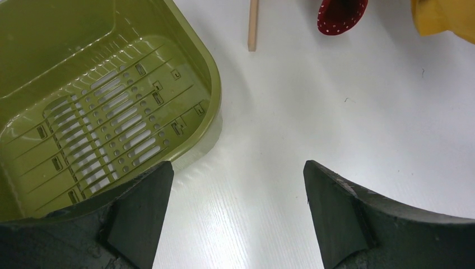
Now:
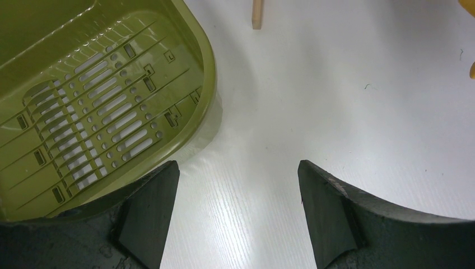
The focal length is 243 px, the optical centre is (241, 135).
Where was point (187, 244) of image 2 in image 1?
[190, 241]
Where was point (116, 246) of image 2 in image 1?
on the gripper
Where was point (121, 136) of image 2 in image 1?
[131, 144]
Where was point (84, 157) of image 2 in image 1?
[97, 163]
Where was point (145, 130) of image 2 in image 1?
[154, 139]
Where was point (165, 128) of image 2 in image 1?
[172, 137]
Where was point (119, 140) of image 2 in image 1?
[130, 147]
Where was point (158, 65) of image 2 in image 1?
[166, 82]
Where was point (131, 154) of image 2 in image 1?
[140, 160]
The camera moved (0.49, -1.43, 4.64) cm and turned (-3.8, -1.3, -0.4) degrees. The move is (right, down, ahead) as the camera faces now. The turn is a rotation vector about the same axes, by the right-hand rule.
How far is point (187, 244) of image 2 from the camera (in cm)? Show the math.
In image 1: (190, 241)
Lens distortion: small
Corrected for the turn = (190, 241) rotated by (3.8, 1.3, 0.4) degrees = (196, 222)
Disparity in y = 222 - 244 = -22 px
Pixels from centre = 222 - 135 = 87 px
Depth = (focal length * move down - pixels from centre * move ahead) / disparity = (243 * (-1.43) - 87 * 4.64) / (-22) = (-347.49 - 403.68) / (-22) = -751.17 / (-22) = 34.1 cm
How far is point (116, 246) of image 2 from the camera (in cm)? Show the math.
In image 1: it moves with the camera, so can't triangulate
Depth ~ 7.5 cm
